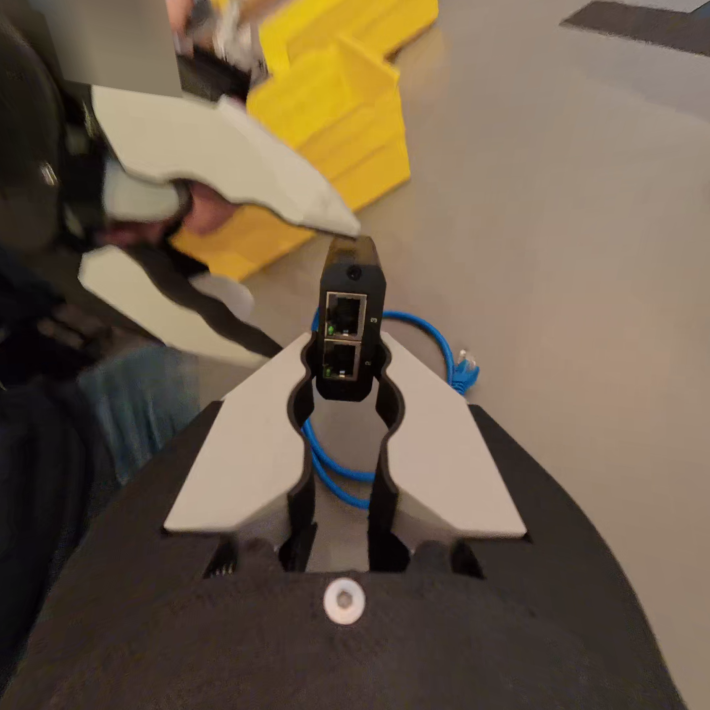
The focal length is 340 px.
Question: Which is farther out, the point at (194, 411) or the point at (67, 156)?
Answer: the point at (194, 411)

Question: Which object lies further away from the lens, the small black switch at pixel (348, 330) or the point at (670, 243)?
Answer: the point at (670, 243)

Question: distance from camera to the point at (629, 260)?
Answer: around 10.2 inches

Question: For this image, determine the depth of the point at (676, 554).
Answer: around 6.7 inches

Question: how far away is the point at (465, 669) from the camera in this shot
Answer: around 1.7 inches

